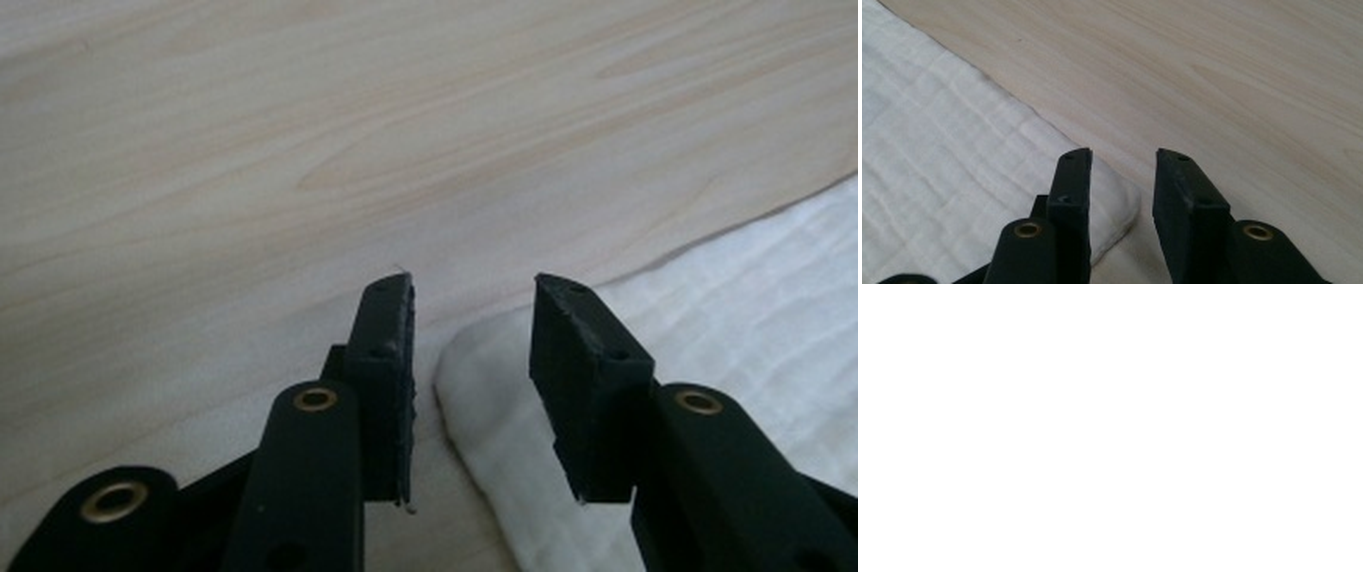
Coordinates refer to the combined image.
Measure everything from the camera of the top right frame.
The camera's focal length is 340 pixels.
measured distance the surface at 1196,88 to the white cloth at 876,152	148 mm
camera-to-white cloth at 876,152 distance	144 mm
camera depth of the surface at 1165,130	151 mm
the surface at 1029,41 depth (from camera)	175 mm
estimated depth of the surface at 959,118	153 mm
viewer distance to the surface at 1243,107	157 mm
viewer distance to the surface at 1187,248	74 mm
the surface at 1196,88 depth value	162 mm
